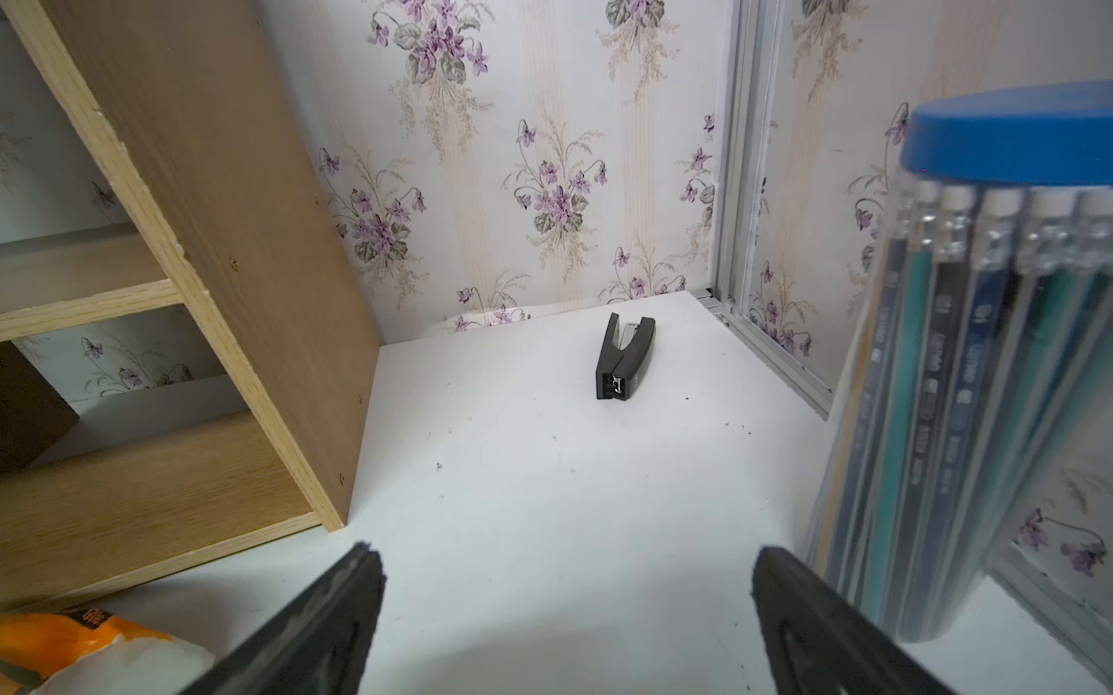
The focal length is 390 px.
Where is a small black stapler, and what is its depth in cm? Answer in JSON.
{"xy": [628, 339], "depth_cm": 38.9}
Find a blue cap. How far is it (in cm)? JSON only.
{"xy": [983, 136], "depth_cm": 10.0}
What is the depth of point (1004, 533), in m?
0.145
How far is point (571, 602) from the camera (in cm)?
20.9
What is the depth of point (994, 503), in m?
0.138
